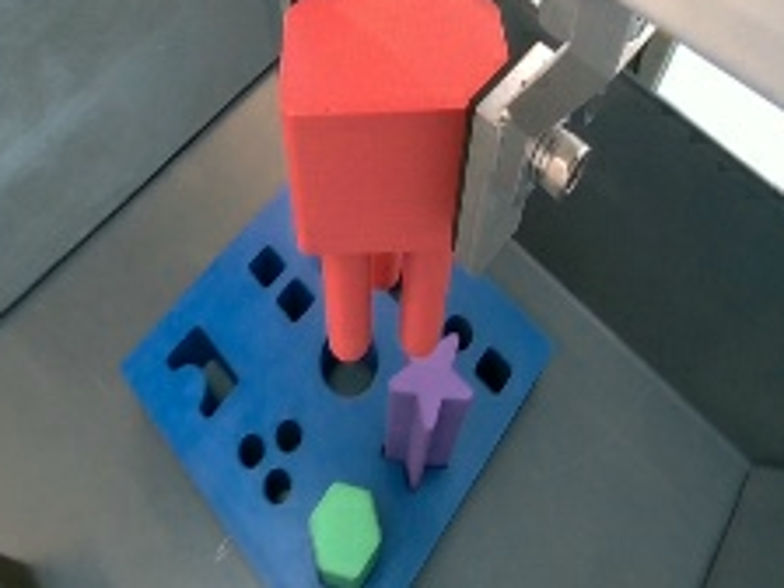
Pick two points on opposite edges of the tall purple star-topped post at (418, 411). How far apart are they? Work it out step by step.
Physical span ≈ 4.1 cm
Edge pixels: (391, 409), (465, 415)
Apparent span = √((465 − 391)² + (415 − 409)²) = 74 px
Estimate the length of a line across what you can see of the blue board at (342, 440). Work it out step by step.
Physical span ≈ 23.5 cm
Edge pixels: (160, 326), (453, 510)
Apparent span = √((453 − 160)² + (510 − 326)²) = 346 px
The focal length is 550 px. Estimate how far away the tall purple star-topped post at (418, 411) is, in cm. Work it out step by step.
Depth = focal length × physical span / apparent span = 550 × 4.1 / 74 = 30.5 cm
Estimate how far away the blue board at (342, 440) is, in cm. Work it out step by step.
Depth = focal length × physical span / apparent span = 550 × 23.5 / 346 = 37.4 cm
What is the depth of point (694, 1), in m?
0.07
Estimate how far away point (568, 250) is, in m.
0.46
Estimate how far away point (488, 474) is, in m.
0.42
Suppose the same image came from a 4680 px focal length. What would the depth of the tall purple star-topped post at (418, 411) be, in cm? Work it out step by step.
Depth = focal length × physical span / apparent span = 4680 × 4.1 / 74 = 259.3 cm
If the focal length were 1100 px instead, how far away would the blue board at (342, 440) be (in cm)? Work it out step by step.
Depth = focal length × physical span / apparent span = 1100 × 23.5 / 346 = 74.7 cm
